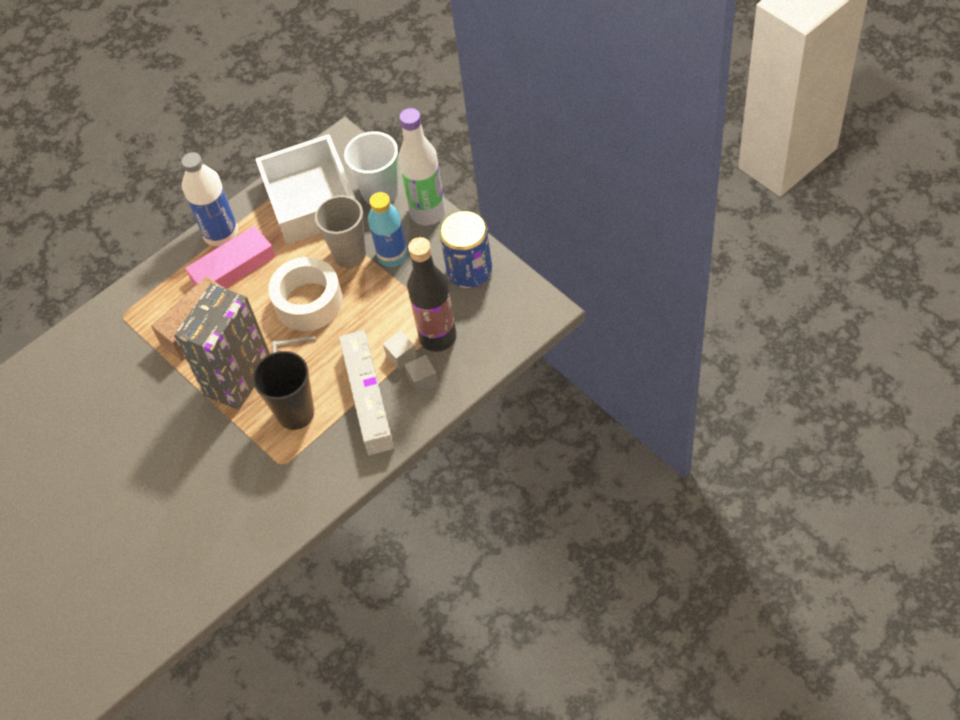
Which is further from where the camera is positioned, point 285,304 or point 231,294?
point 285,304

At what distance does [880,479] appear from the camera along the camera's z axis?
9.625 ft

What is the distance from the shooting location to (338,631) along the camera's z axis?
2855 millimetres

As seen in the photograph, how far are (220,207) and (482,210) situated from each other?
834mm

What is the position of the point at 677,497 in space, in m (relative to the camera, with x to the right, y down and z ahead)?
(0.430, 0.299, 2.953)

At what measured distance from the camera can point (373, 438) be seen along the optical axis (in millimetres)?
1975

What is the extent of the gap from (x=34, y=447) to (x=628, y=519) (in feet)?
4.395

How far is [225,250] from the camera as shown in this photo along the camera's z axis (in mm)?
2199

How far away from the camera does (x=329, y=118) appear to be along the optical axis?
3635mm

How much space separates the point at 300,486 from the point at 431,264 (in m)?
0.380

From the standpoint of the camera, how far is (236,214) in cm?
228.1

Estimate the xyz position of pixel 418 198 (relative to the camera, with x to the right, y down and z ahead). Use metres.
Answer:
(-0.099, -0.259, 2.175)

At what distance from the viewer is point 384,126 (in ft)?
11.820

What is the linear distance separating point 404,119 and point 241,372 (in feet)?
1.488

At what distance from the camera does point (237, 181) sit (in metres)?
3.545

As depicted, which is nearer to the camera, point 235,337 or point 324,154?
point 235,337
